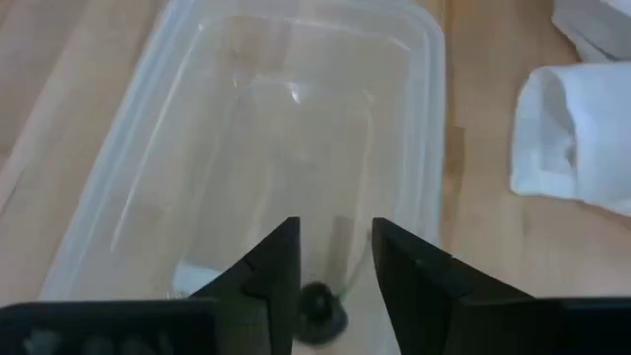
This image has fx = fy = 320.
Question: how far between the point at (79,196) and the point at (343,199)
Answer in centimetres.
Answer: 13.6 cm

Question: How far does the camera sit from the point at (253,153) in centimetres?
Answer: 17.1 cm

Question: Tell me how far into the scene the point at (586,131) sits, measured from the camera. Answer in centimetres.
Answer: 16.3 cm

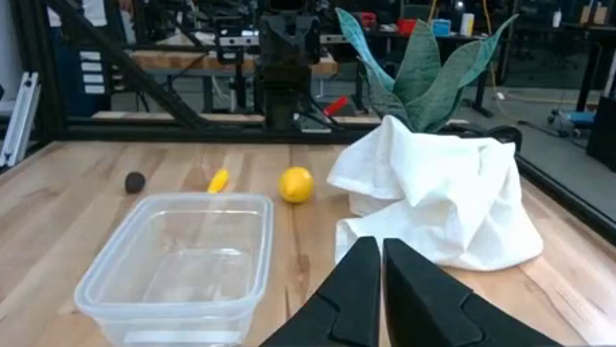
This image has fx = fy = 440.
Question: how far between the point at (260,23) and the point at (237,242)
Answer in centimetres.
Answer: 27.8 cm

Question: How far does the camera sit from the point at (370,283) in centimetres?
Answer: 7.8 cm

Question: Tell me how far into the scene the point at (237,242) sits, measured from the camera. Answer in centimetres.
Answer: 42.9 cm

